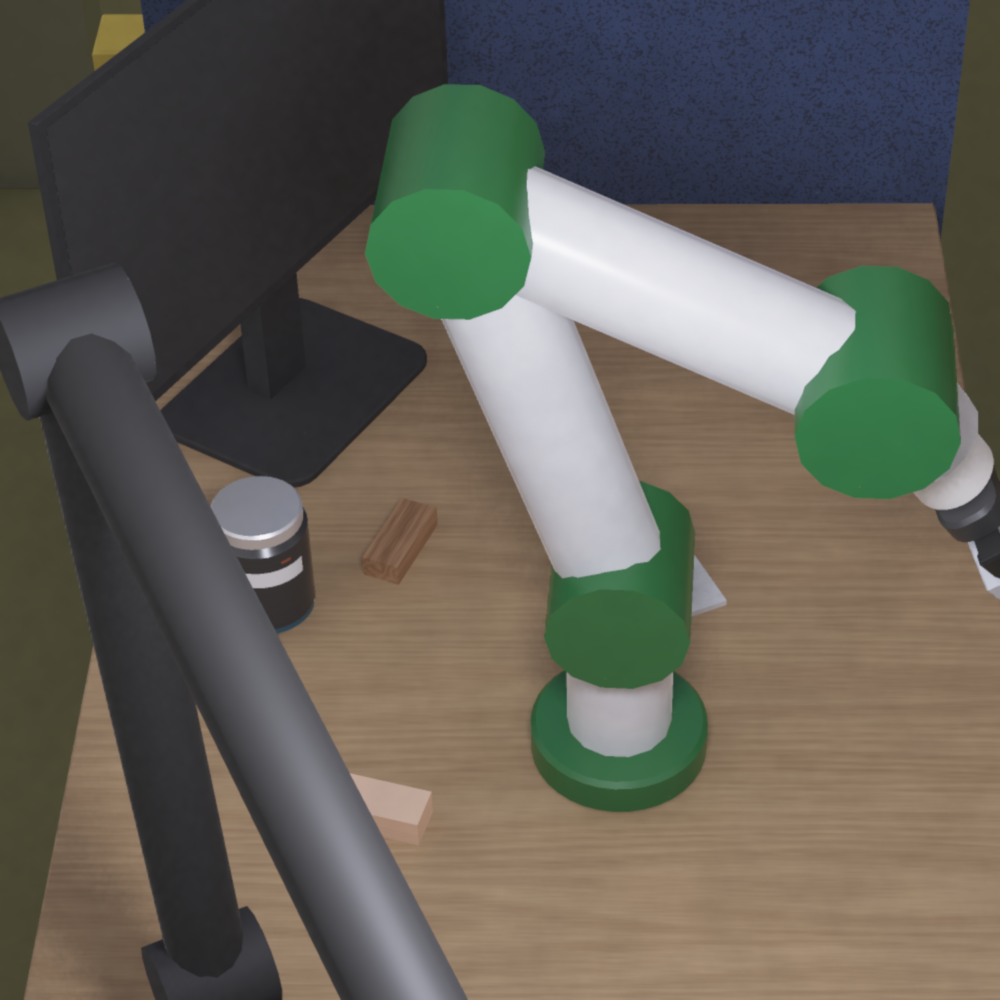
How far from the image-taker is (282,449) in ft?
7.291

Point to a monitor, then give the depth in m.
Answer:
(241, 206), 2.093 m

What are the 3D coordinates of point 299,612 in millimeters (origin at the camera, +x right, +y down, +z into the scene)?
(-165, 93, 2063)

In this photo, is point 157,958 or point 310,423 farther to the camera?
point 310,423

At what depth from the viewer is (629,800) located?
1.913 m

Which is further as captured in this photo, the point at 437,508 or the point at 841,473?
the point at 437,508

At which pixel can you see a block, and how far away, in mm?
(396, 808), 1903 mm

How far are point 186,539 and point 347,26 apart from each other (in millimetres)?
941

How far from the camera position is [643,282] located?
1.592 metres

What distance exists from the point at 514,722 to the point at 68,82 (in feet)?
7.189

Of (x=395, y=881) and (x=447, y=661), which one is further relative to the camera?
(x=447, y=661)

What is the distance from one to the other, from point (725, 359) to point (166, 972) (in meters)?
0.548

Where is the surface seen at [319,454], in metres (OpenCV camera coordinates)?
(-0.160, -0.040, 2.217)

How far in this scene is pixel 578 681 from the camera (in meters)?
1.888

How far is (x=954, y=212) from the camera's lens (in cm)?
395.4

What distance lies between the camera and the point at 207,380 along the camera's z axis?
2.293 metres

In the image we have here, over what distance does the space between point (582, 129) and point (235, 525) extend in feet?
2.101

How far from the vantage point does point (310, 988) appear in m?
1.815

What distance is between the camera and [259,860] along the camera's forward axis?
1.901 meters
